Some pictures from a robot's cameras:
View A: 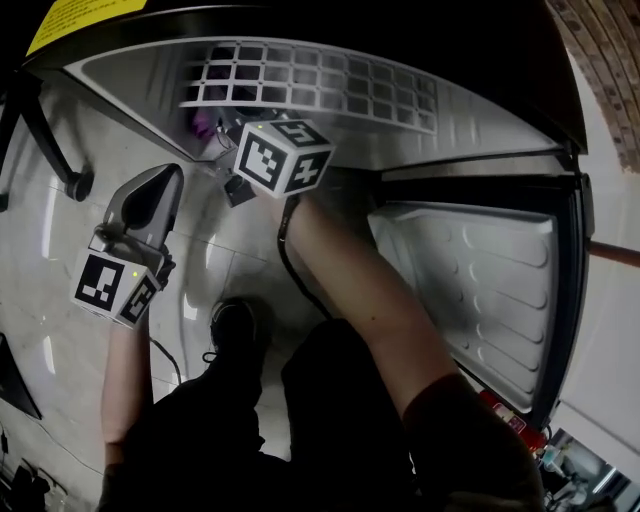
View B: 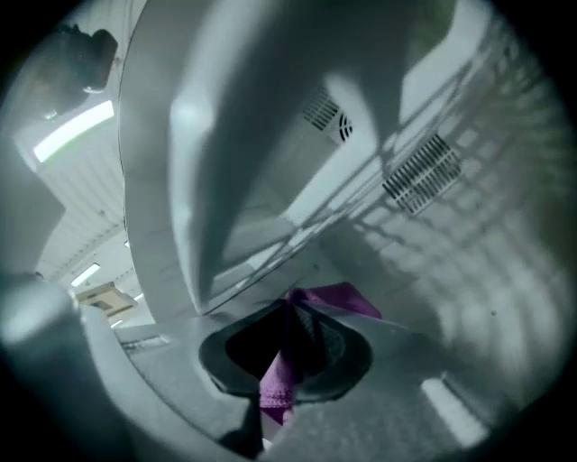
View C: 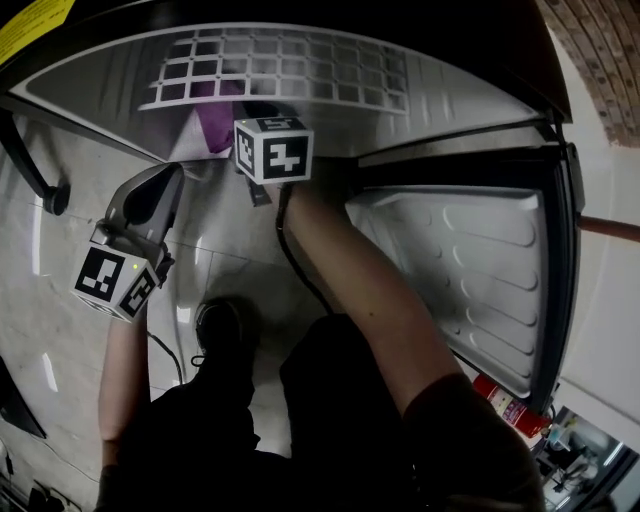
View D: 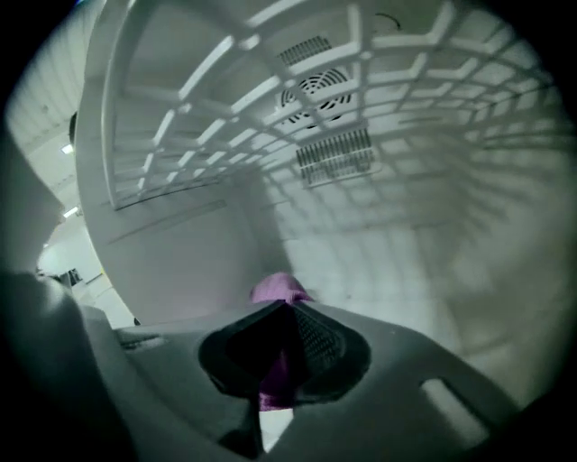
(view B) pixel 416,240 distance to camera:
12.3 cm
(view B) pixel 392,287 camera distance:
15.1 cm
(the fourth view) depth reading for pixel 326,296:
22.2 cm
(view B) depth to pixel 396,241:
13.8 cm
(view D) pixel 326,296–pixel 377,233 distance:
13.7 cm
